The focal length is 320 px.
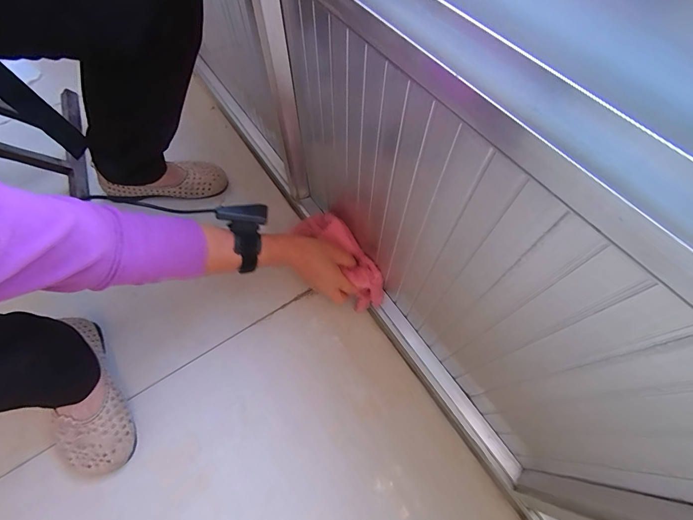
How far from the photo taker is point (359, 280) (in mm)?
500

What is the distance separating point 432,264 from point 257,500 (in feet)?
1.322

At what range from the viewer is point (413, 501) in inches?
17.47

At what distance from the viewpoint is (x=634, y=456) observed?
245 millimetres

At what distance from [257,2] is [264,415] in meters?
0.539

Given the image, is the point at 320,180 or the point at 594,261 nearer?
the point at 594,261

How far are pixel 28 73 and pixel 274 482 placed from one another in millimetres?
646

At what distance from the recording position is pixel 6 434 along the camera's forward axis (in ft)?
1.577

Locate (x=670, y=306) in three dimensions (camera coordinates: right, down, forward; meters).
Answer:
(0.166, 0.024, 0.165)

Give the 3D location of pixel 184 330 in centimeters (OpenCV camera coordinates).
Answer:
(-26.9, 11.7, 53.7)

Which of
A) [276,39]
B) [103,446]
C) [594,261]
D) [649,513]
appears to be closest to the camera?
[594,261]

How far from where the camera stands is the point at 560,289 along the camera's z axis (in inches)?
9.10

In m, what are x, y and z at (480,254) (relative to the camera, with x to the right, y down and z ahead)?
(0.114, -0.005, 0.276)

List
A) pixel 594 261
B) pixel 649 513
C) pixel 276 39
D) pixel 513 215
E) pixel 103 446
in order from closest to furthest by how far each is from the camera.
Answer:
pixel 594 261, pixel 513 215, pixel 649 513, pixel 276 39, pixel 103 446

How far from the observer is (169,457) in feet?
1.513

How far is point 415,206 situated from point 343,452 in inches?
14.86

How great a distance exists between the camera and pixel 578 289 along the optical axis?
217 mm

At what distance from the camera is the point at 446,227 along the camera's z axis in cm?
29.6

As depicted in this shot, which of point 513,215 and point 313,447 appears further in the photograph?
point 313,447

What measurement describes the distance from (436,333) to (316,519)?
0.990 ft

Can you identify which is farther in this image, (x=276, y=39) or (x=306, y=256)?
(x=306, y=256)

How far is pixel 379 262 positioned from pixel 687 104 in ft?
1.269

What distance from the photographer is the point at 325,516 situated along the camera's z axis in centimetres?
43.8
